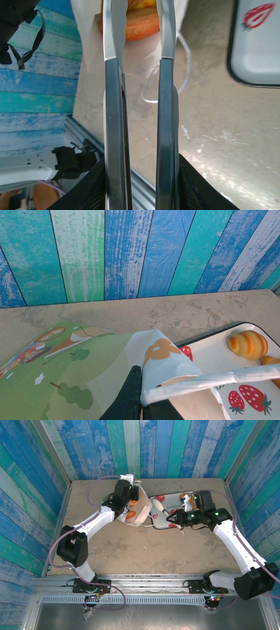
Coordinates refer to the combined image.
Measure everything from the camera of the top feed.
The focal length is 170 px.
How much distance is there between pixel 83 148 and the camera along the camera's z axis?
24.85 inches

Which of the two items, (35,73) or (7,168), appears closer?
(7,168)

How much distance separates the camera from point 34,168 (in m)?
0.411

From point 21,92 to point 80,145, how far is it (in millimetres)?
302

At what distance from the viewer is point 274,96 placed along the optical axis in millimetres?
239

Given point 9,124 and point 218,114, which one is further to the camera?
point 9,124

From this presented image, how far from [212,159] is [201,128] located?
0.187ft

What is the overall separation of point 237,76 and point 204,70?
2.60 inches

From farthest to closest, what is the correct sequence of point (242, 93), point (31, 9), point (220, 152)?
point (220, 152)
point (242, 93)
point (31, 9)

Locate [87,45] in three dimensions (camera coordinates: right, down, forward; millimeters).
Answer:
(-86, -97, 281)

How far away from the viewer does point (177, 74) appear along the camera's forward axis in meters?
0.361

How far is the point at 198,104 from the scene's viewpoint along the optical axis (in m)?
0.323

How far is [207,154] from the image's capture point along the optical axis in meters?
0.306

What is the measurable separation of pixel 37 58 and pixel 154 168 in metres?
0.594

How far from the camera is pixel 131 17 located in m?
0.317

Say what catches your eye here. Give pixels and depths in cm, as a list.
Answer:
- fake bread [140,24]: 30.7 cm

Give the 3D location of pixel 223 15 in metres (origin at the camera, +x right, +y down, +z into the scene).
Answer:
(0.146, -0.153, 0.295)

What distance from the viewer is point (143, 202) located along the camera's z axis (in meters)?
0.415
